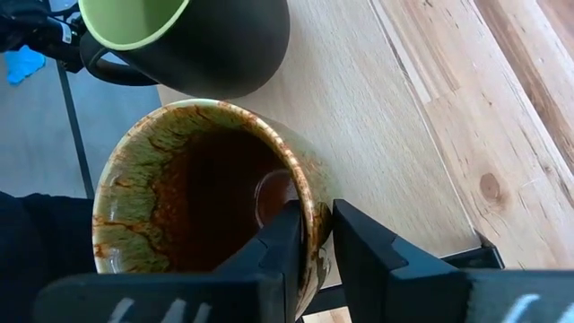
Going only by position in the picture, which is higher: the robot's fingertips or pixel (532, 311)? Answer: The robot's fingertips
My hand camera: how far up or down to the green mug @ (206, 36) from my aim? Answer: Up: 6.4 centimetres
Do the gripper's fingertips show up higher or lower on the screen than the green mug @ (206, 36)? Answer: Lower
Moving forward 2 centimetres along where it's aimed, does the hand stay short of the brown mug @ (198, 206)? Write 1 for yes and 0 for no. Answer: 1
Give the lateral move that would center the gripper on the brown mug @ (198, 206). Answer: Left: 5.9 centimetres
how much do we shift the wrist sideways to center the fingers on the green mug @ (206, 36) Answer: Left: 5.2 centimetres
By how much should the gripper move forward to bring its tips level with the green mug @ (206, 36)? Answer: 5.8 centimetres
